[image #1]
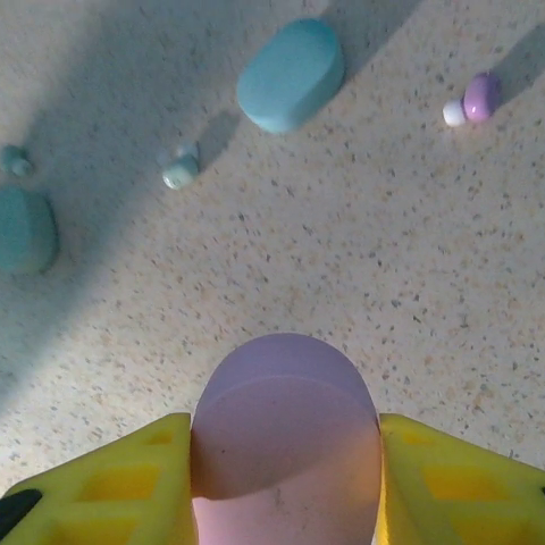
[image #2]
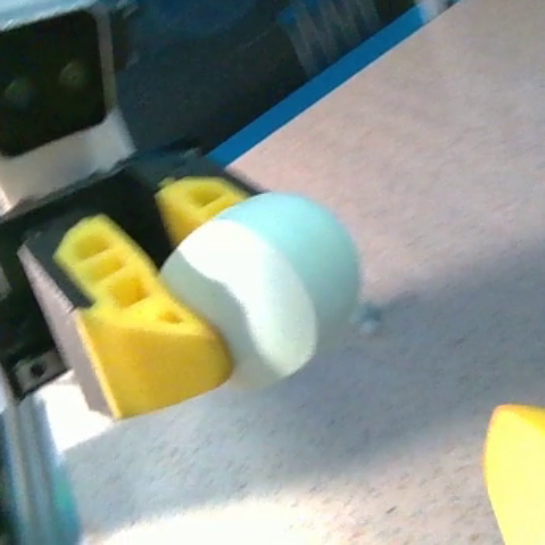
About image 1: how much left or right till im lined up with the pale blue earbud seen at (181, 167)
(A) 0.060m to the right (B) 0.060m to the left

(B)

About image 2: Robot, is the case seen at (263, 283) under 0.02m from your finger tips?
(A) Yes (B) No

(B)

